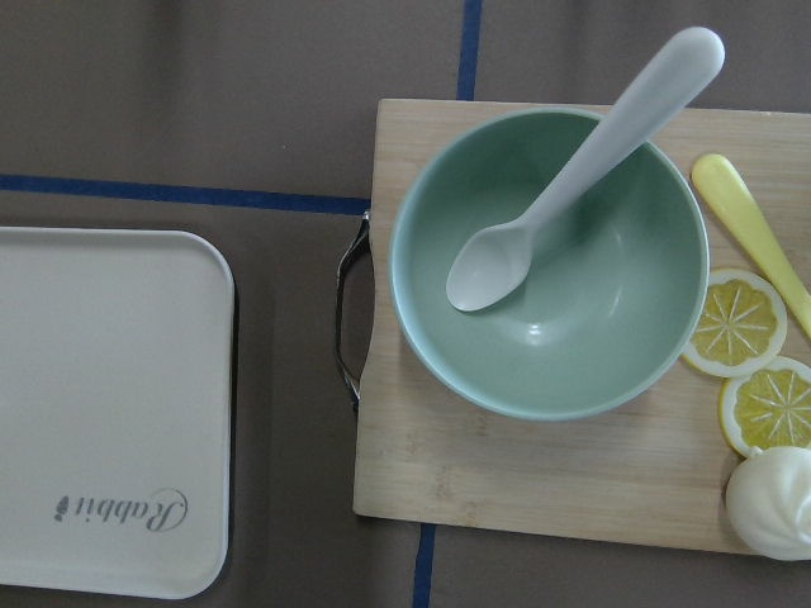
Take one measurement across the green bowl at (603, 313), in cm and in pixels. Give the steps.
Real size ~ 13.5 cm
Edges: (409, 192), (686, 339)
Apparent size = sqrt((686 - 409)**2 + (339 - 192)**2) = 314 px
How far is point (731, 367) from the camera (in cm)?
31.5
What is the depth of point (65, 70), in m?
0.364
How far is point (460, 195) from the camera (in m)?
0.287
